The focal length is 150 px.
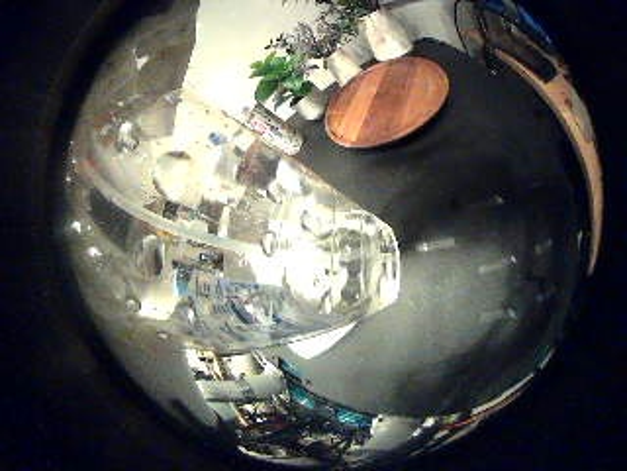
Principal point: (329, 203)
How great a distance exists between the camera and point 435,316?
12.1cm

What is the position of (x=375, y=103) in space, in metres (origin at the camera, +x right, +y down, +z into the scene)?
(0.079, -0.181, 0.240)

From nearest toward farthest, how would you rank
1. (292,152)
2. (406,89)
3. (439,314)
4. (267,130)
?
(439,314)
(406,89)
(267,130)
(292,152)

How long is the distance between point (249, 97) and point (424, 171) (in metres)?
0.785

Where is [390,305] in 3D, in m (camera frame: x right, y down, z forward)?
(0.077, 0.143, 0.161)

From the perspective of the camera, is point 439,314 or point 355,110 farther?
point 355,110

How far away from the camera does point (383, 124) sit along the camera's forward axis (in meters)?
0.214

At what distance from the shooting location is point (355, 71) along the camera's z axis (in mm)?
298

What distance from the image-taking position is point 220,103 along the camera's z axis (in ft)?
1.731

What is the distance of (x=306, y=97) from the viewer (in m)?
0.332

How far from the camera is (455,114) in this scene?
6.74 inches

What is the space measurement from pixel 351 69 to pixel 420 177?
0.323 metres

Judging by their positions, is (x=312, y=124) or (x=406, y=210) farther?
(x=312, y=124)

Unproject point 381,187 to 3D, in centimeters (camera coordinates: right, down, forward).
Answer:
(7.7, -1.9, 22.8)

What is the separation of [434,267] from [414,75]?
12.70 inches

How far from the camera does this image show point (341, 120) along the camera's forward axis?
0.283 meters

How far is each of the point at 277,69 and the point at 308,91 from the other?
10.0 cm

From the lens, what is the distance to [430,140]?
0.636 feet

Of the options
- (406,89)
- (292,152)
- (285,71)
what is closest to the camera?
(406,89)

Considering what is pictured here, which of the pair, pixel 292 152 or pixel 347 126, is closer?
pixel 347 126

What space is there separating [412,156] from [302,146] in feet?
1.054

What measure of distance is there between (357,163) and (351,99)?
157mm

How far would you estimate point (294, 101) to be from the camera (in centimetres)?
38.6
